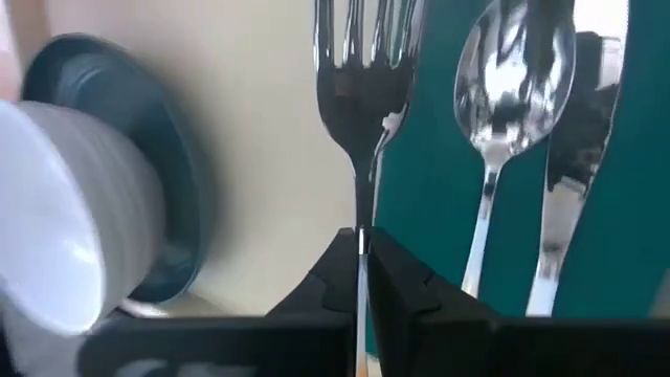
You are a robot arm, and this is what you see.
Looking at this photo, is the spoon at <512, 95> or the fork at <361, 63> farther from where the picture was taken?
the spoon
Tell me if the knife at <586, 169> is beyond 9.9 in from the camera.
no
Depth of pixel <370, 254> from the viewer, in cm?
approximately 9.3 cm
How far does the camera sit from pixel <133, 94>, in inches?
approximately 8.8 in
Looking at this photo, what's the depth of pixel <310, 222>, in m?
approximately 0.210 m
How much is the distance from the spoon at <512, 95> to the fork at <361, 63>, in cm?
approximately 7.8 cm
